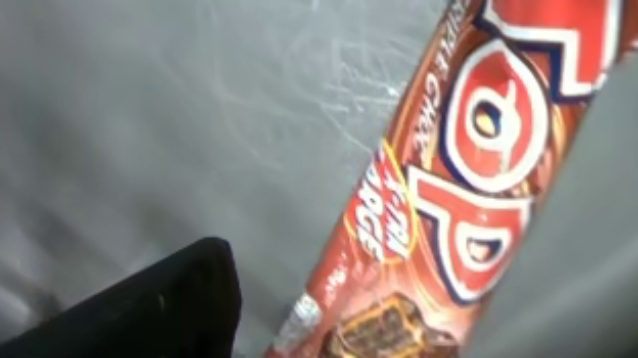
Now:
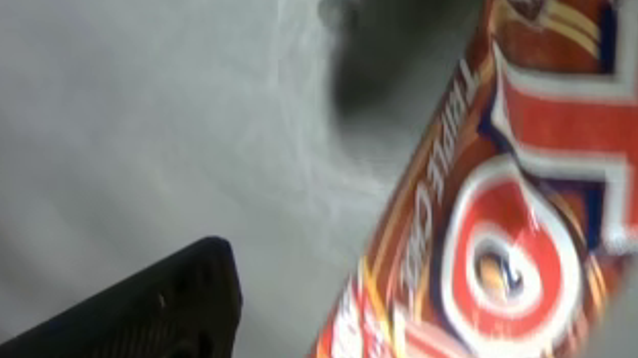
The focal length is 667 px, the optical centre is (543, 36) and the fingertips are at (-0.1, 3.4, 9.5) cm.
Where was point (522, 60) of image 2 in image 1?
out of view
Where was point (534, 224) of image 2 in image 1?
[514, 80]
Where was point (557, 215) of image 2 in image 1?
[530, 71]
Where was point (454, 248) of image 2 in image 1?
[457, 109]
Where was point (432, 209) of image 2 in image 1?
[439, 85]
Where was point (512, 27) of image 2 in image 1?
out of view
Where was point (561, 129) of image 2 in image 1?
[532, 9]
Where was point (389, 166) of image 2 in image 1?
[403, 71]
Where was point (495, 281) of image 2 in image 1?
[487, 128]
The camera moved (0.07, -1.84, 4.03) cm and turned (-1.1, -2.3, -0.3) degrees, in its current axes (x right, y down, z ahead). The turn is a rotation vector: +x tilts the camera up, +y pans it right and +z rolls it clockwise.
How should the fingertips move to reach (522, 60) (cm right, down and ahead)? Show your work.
Same point in image 1: out of view, so can't triangulate
Depth ≈ 8.1 cm
Right of the camera = (x − centre x) × depth ÷ focal length = (522 − 543) × 8.1 ÷ 667 = -0.3 cm
Down from the camera = (y − centre y) × depth ÷ focal length = (60 − 36) × 8.1 ÷ 667 = 0.3 cm
From the fingertips = (right, down, depth) − fingertips = (-0.3, 0.3, 8.1) − (-0.1, 3.4, 9.5) = (-0.2, -3.1, -1.4) cm
Between the fingers? no
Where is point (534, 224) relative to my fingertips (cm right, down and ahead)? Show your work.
Same point in image 1: (514, 80)
Lens distortion: small
Corrected for the turn = (514, 80) rotated by (1.1, 2.3, 0.3) degrees = (541, 67)
Disparity in y = 67 − 224 = -157 px
Pixels from centre = 67 − 36 = 31 px
Depth = (focal length × move down − pixels from centre × move ahead) ÷ disparity = (667 × (-1.84) − 31 × 4.03) ÷ (-157) = (-1227.28 − 124.93) ÷ (-157) = -1352.21 ÷ (-157) = 8.6 cm
Right of the camera = (x − centre x) × depth ÷ focal length = (534 − 543) × 8.6 ÷ 667 = -0.1 cm
Down from the camera = (y − centre y) × depth ÷ focal length = (224 − 36) × 8.6 ÷ 667 = 2.4 cm
From the fingertips = (right, down, depth) − fingertips = (-0.1, 2.4, 8.6) − (-0.1, 3.4, 9.5) = (0.0, -1.0, -0.9) cm
Between the fingers? maybe
